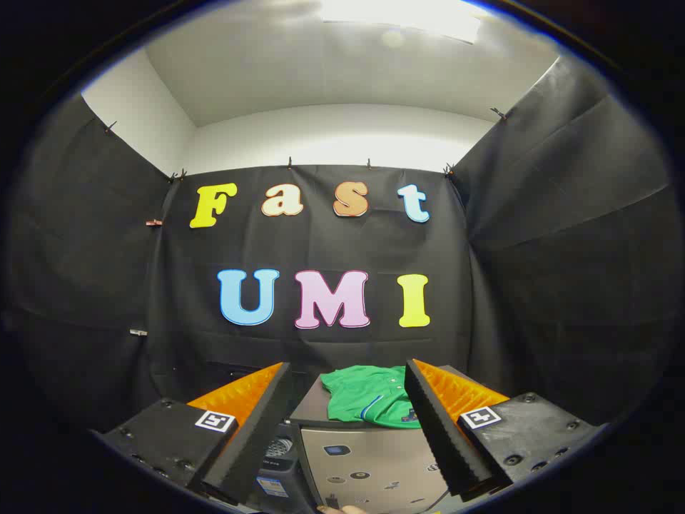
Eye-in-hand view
- 3D distance between the green garment seen at (367, 396) and the point at (255, 258): 0.97 meters.
- the point at (474, 130) camera depth: 1.85 meters.
- range to the point at (444, 239): 1.23 meters.
- estimated depth of the green garment seen at (367, 396): 0.41 meters.
- the point at (347, 343) range from camera: 1.03 meters.
